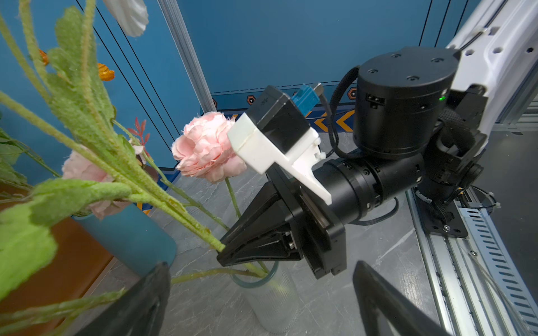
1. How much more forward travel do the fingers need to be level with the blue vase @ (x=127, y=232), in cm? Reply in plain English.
To be level with the blue vase @ (x=127, y=232), the gripper must still advance 21.4 centimeters.
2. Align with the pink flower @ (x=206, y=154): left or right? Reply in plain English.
To grasp the pink flower @ (x=206, y=154), the jaws have to slide left.
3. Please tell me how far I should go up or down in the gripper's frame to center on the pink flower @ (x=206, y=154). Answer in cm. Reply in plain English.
For the arm to point straight at the pink flower @ (x=206, y=154), its up/down shift in the tool frame is 2.2 centimeters up.
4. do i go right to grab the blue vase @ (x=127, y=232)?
no
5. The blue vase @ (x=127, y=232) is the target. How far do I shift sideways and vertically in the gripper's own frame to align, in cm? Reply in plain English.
To center the blue vase @ (x=127, y=232) on the tool axis, the gripper moves 25.7 centimeters left and 18.8 centimeters down.
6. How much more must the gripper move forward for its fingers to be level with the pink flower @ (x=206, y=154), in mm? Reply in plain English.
To be level with the pink flower @ (x=206, y=154), the gripper must still advance 88 millimeters.
